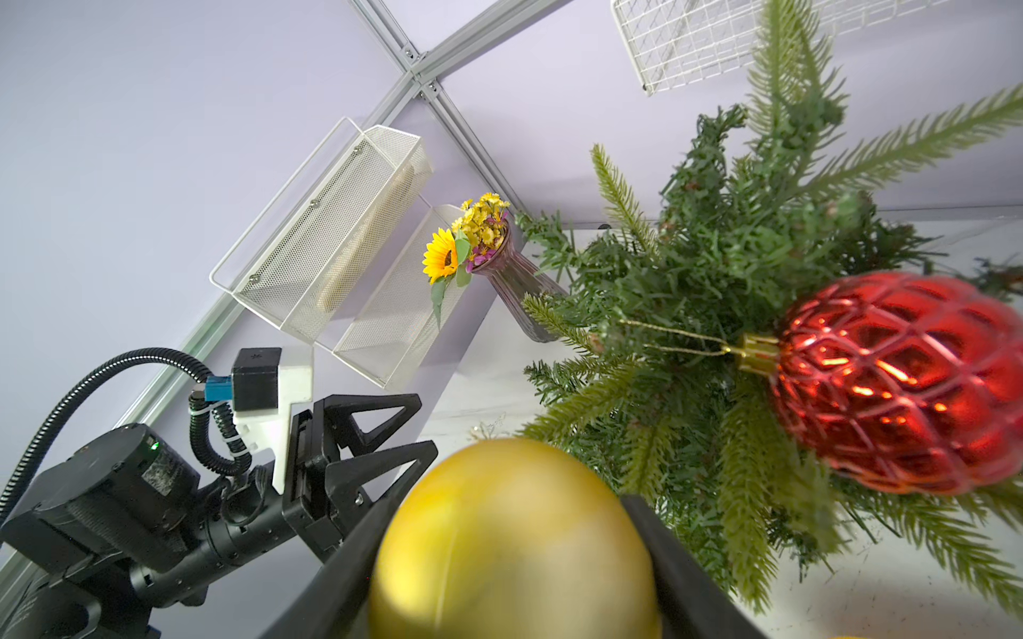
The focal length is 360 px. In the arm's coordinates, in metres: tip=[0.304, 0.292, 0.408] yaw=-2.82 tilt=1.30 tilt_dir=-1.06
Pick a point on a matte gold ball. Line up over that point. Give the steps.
Matte gold ball: at (513, 551)
Where the gripper would land: (507, 518)
Error right in the picture ≈ 0.017 m
Error up in the picture ≈ -0.014 m
Picture right, in the arm's axes = (cos(yaw), sin(yaw)) = (cos(-2.82), sin(-2.82)) = (-0.949, -0.316)
Picture up, in the arm's axes = (-sin(yaw), cos(yaw)) = (0.316, -0.949)
Move = error right × picture right + error up × picture up = 0.017 × (-0.949, -0.316) + (-0.014) × (0.316, -0.949) = (-0.021, 0.008) m
Goal = tip + move = (0.304, 0.292) + (-0.021, 0.008) = (0.283, 0.300) m
Distance to move = √((-0.021)² + 0.008²) = 0.022 m
Lined up to begin with (within 0.02 m)? 0.022 ≥ 0.02, so no
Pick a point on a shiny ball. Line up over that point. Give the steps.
Shiny ball: at (896, 382)
Where the gripper would land: (507, 518)
Error right in the picture ≈ 0.094 m
Error up in the picture ≈ 0.017 m
Picture right, in the arm's axes = (cos(yaw), sin(yaw)) = (cos(-2.82), sin(-2.82)) = (-0.949, -0.316)
Picture up, in the arm's axes = (-sin(yaw), cos(yaw)) = (0.316, -0.949)
Move = error right × picture right + error up × picture up = 0.094 × (-0.949, -0.316) + 0.017 × (0.316, -0.949) = (-0.084, -0.046) m
Goal = tip + move = (0.304, 0.292) + (-0.084, -0.046) = (0.220, 0.246) m
Distance to move = √((-0.084)² + (-0.046)²) = 0.096 m
Lined up to begin with (within 0.02 m)? 0.096 ≥ 0.02, so no
